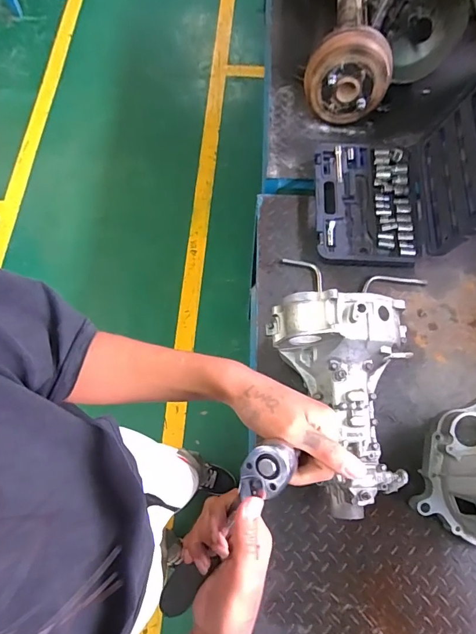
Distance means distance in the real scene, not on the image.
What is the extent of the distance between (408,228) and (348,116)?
40.5 cm

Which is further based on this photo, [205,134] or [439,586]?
[205,134]

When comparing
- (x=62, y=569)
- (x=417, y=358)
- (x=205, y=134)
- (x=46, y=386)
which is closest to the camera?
(x=62, y=569)

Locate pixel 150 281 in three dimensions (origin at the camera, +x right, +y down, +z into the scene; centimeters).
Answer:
(-45.7, -16.0, 218.5)

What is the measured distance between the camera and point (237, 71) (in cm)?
247.7

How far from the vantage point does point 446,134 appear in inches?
46.87

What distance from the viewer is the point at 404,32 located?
1444 millimetres

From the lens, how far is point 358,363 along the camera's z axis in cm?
81.0

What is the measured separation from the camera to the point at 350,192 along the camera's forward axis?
1218 mm

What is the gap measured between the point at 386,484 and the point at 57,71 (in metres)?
2.581

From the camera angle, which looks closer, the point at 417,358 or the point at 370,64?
the point at 417,358

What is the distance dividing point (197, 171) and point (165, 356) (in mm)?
2008

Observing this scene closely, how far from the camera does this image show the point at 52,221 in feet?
7.155

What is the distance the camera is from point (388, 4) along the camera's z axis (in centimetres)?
136.6

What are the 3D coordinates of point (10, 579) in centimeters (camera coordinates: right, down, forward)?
(-16.6, 19.2, 26.5)

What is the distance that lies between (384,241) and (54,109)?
1932 millimetres

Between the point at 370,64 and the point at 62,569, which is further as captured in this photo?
the point at 370,64

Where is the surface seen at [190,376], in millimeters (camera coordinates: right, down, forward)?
(-45, 60, 384)

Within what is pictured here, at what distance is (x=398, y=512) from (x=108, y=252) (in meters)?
1.867

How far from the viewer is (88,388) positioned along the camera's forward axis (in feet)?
1.437

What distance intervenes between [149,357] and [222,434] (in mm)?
1285

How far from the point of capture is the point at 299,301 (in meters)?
0.793

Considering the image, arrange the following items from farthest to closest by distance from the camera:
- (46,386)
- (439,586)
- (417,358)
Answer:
1. (417,358)
2. (439,586)
3. (46,386)
